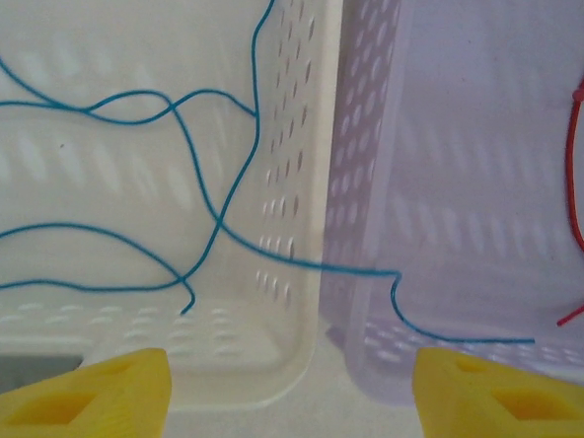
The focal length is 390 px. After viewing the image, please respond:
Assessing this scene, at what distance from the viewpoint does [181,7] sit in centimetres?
18.3

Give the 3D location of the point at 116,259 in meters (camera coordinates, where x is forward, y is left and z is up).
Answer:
(0.175, 0.080, -0.019)

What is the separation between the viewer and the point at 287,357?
0.113 meters

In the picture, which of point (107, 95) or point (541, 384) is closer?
point (541, 384)

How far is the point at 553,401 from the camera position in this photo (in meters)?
0.067

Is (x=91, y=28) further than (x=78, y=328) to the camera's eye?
Yes

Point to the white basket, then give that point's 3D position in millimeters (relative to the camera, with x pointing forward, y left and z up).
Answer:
(284, 132), at (159, 3, 35)

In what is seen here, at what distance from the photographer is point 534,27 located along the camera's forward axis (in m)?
0.234

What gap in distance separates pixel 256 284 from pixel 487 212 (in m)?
0.139

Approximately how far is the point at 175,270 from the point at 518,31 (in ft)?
0.784

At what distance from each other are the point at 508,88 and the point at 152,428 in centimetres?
24.7

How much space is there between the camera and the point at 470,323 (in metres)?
0.218

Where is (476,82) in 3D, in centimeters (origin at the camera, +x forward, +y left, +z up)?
(22.3, -10.7, 7.9)

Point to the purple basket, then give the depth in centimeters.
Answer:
(373, 132), 20.6 centimeters

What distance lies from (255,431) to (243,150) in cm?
13.9

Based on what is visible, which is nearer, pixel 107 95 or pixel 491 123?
pixel 107 95

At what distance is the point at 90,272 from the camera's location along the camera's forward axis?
17.3 cm

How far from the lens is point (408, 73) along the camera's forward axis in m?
0.213

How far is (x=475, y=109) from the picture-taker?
222 mm
